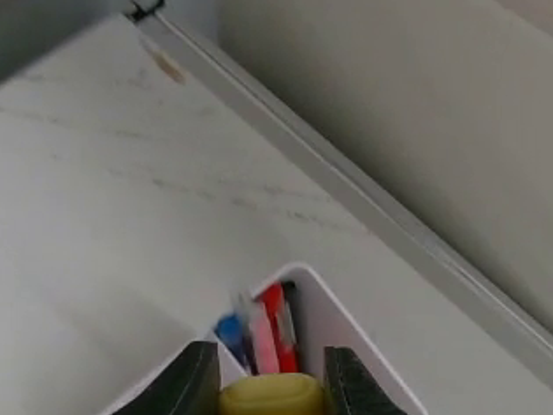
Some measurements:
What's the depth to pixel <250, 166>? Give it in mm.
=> That's 495mm.
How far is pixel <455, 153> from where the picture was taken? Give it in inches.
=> Around 18.8in.
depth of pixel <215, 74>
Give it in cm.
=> 53.7cm or so.
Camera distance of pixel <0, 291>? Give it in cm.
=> Maybe 40.4cm.
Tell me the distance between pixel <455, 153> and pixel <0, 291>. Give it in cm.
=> About 30.7cm.
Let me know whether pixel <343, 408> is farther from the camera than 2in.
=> yes
